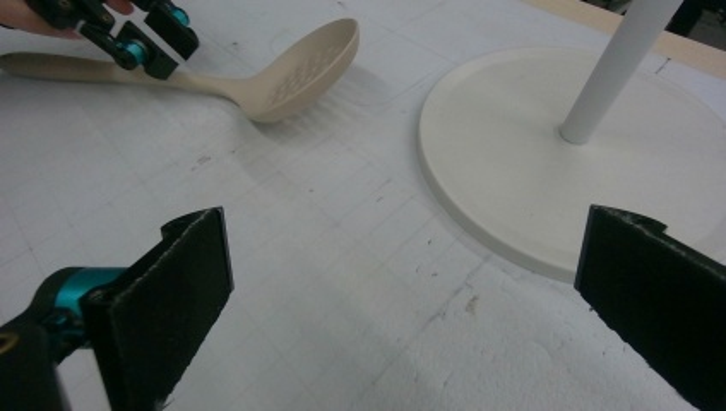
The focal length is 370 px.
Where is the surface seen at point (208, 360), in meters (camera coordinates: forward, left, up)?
(0.182, 0.076, -0.077)

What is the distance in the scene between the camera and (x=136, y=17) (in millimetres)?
364

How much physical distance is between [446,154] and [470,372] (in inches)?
5.10

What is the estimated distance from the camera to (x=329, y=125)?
0.277 meters

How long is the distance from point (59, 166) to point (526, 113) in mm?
333

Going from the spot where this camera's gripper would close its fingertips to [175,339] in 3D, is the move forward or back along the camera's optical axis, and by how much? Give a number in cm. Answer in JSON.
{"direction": "back", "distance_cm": 4.3}

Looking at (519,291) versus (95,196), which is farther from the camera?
(95,196)

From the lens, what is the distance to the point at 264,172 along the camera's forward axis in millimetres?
253

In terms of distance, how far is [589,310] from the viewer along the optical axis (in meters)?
0.191

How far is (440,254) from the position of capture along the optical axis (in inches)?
8.36

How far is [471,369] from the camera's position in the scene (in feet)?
0.579

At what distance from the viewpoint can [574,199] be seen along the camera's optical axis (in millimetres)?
218

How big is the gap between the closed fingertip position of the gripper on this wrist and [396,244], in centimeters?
10.7

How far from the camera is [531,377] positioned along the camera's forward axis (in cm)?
17.3

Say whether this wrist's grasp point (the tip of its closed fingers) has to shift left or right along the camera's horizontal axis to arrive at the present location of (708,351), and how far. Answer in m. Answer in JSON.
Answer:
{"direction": "right", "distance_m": 0.051}

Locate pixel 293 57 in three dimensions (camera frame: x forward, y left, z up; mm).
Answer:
(303, 56, 120)

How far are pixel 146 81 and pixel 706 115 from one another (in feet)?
1.393

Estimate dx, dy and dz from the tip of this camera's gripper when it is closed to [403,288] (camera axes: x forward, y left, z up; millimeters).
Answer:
(89, -13, -39)

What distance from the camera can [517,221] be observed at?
0.210 m

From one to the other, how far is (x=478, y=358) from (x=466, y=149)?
12.8 cm

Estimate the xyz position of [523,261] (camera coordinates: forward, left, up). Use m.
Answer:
(0.203, -0.088, -0.031)

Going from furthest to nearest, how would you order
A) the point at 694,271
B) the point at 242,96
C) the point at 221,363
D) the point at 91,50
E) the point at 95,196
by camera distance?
the point at 91,50 > the point at 242,96 > the point at 95,196 > the point at 221,363 > the point at 694,271

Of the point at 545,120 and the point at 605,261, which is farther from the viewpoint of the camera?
the point at 545,120

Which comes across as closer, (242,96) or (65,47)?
(242,96)

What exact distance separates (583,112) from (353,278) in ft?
0.568

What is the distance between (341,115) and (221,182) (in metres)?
0.100

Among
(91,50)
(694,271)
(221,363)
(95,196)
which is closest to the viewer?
(694,271)
